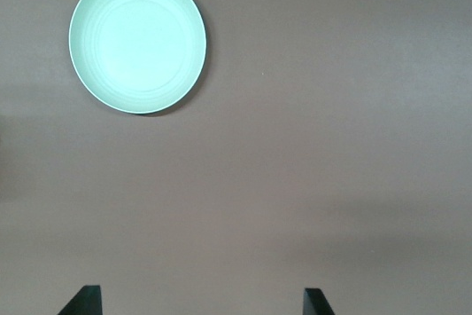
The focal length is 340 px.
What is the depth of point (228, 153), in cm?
60.9
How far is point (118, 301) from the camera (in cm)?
65.8
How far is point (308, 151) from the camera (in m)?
0.605
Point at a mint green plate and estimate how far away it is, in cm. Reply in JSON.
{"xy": [138, 36], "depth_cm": 57.8}
